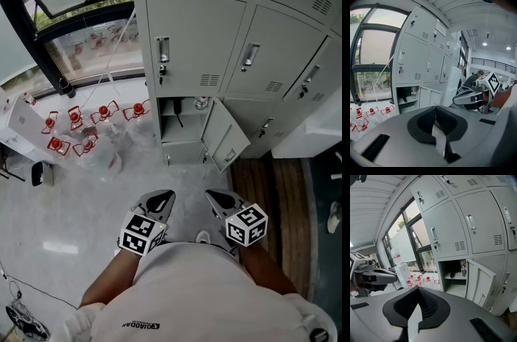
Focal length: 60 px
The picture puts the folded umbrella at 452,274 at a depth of 0.61 m.
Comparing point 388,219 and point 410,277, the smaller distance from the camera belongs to point 410,277.
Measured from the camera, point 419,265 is 1.71 m away.
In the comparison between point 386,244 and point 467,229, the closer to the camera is point 467,229.
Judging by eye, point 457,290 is 0.64 m from the camera.
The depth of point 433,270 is 1.61 m.
